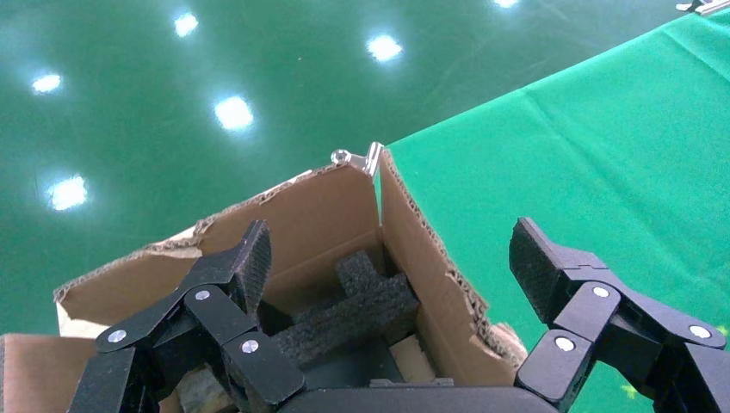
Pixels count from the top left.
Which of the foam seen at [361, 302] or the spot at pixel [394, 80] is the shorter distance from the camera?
the foam seen at [361, 302]
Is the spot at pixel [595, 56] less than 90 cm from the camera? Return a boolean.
true
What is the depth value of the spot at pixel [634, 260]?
about 43.1 cm
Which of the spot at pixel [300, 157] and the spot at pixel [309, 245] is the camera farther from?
the spot at pixel [300, 157]
